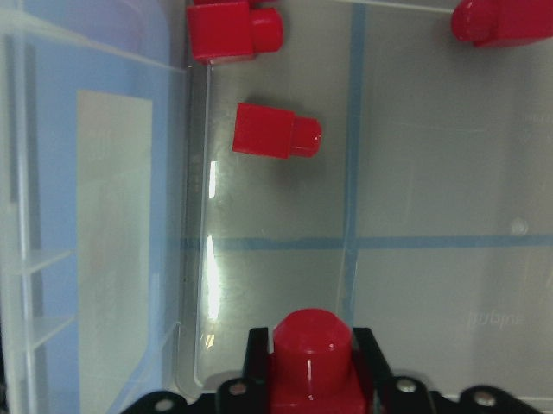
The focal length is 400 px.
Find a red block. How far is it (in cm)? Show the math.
Position in the image: (268, 131)
Edges: (235, 126), (319, 140)
Size in pixels = sqrt((319 - 235)^2 + (140 - 126)^2) = 85 px
Actual size ≈ 5.5 cm
Depth = focal length * actual size / size in pixels = 400 * 5.5 / 85 = 25.9 cm
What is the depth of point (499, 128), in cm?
29.4
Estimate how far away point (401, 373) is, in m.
0.333
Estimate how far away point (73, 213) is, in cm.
15.4
